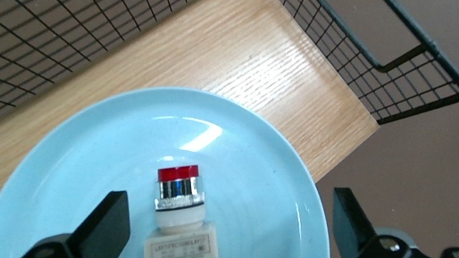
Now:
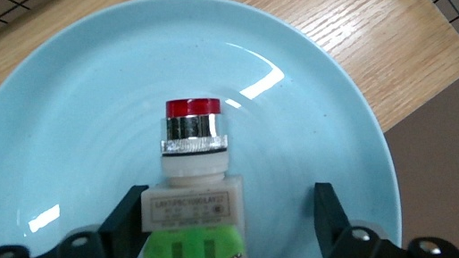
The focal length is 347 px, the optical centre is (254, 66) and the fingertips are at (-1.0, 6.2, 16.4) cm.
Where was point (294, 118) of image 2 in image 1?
[251, 174]
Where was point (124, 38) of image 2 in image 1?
[119, 119]
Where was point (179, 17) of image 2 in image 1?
[164, 101]
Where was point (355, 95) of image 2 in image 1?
[295, 157]
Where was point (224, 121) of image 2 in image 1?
[201, 181]
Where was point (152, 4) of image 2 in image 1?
[144, 92]
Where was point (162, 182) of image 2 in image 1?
[156, 230]
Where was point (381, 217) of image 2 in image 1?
[316, 246]
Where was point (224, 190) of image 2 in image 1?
[205, 234]
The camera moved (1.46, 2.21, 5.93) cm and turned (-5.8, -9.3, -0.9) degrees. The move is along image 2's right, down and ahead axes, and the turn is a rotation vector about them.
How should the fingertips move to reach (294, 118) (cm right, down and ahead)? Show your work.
Match in image 1: (251, 174)
Lens distortion: small
With the camera's turn undone = (251, 174) rotated by (5.8, 9.3, 0.9) degrees = (306, 138)
Disparity in y = 138 - 118 = 20 px
Pixels from centre = 138 - 66 = 72 px
Depth = (focal length · move down - pixels from centre · move ahead) / disparity = (347 · 2.21 - 72 · 5.93) / 20 = (766.87 - 426.96) / 20 = 339.91 / 20 = 17.0 cm
Right of the camera = (x - centre x) · depth / focal length = (294 - 254) · 17.0 / 347 = 2.0 cm
Down from the camera = (y - centre y) · depth / focal length = (118 - 66) · 17.0 / 347 = 2.5 cm
Offset = (right, down, depth) - fingertips = (2.0, 2.5, 17.0) - (-1.0, 6.2, 16.4) = (3.0, -3.7, 0.6) cm
Between the fingers? no
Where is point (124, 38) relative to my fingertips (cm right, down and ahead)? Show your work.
Match in image 1: (119, 119)
Lens distortion: small
With the camera's turn undone = (119, 119) rotated by (5.8, 9.3, 0.9) degrees = (181, 80)
Disparity in x = 181 - 124 = 57 px
Pixels from centre = 181 - 254 = -73 px
Depth = (focal length · move right - pixels from centre · move ahead) / disparity = (347 · 1.46 - (-73) · 5.93) / 57 = (506.62 - (-432.89)) / 57 = 939.51 / 57 = 16.5 cm
Right of the camera = (x - centre x) · depth / focal length = (124 - 254) · 16.5 / 347 = -6.2 cm
Down from the camera = (y - centre y) · depth / focal length = (38 - 66) · 16.5 / 347 = -1.3 cm
Offset = (right, down, depth) - fingertips = (-6.2, -1.3, 16.5) - (-1.0, 6.2, 16.4) = (-5.2, -7.5, 0.1) cm
Between the fingers? no
